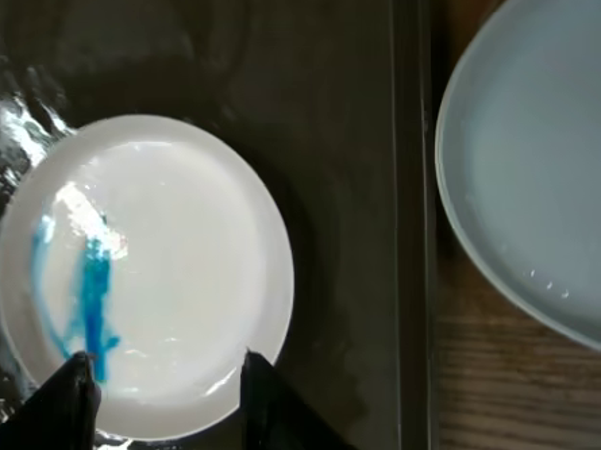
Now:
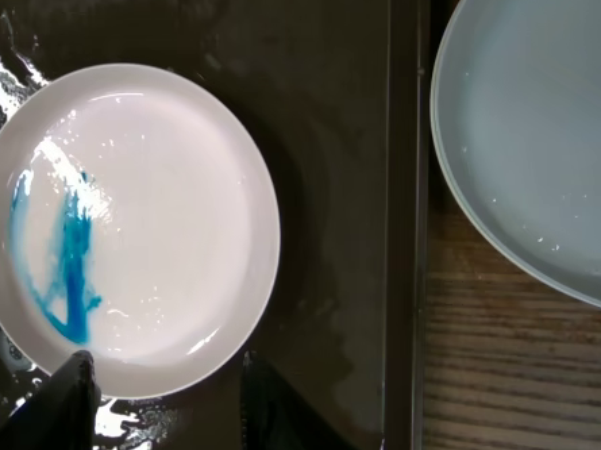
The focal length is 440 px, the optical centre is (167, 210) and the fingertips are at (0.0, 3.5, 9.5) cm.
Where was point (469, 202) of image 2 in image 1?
[475, 246]
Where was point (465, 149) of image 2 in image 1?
[470, 197]
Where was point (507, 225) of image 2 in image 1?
[515, 271]
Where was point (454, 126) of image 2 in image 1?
[459, 175]
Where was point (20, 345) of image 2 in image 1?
[38, 381]
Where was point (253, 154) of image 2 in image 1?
[266, 200]
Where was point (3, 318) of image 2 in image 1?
[22, 354]
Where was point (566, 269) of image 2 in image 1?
[575, 315]
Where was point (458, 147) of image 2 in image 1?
[463, 195]
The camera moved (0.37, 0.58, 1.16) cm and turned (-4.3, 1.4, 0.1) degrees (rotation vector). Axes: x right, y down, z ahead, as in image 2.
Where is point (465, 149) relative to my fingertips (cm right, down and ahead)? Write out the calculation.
In image 1: (470, 197)
Lens distortion: small
With the camera's turn undone = (470, 197) rotated by (4.3, -1.4, -0.1) degrees = (456, 164)
Disparity in y = 164 - 149 = 15 px
Pixels from centre = 164 - 210 = -46 px
Depth = (focal length × move down - pixels from centre × move ahead) / disparity = (440 × 0.58 - (-46) × 1.16) / 15 = (255.2 - (-53.36)) / 15 = 308.56 / 15 = 20.6 cm
Right of the camera = (x - centre x) × depth / focal length = (465 - 167) × 20.6 / 440 = 14.0 cm
Down from the camera = (y - centre y) × depth / focal length = (149 - 210) × 20.6 / 440 = -2.9 cm
From the fingertips = (right, down, depth) - fingertips = (14.0, -2.9, 20.6) - (0.0, 3.5, 9.5) = (14.0, -6.4, 11.1) cm
Would the fingertips close on that exact spot? no
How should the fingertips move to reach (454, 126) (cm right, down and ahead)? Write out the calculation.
In image 1: (459, 175)
Lens distortion: small
With the camera's turn undone = (459, 175) rotated by (4.3, -1.4, -0.1) degrees = (446, 142)
Disparity in y = 142 - 126 = 16 px
Pixels from centre = 142 - 210 = -68 px
Depth = (focal length × move down - pixels from centre × move ahead) / disparity = (440 × 0.58 - (-68) × 1.16) / 16 = (255.2 - (-78.88)) / 16 = 334.08 / 16 = 20.9 cm
Right of the camera ≈ 13.8 cm
Down from the camera ≈ -4.0 cm
From the fingertips = (right, down, depth) - fingertips = (13.8, -4.0, 20.9) - (0.0, 3.5, 9.5) = (13.8, -7.5, 11.4) cm
Would the fingertips close on that exact spot? no
